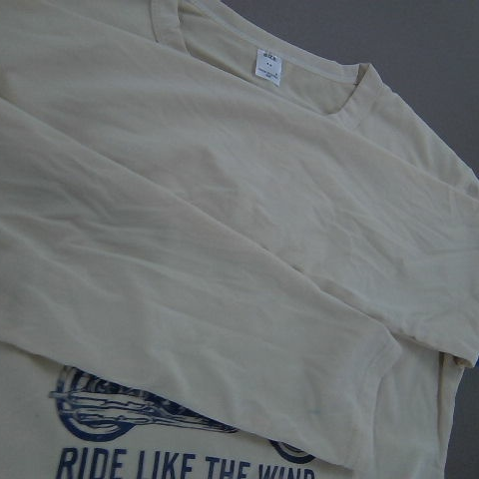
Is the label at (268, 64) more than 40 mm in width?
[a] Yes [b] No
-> [b]
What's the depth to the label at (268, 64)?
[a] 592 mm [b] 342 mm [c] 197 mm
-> [b]
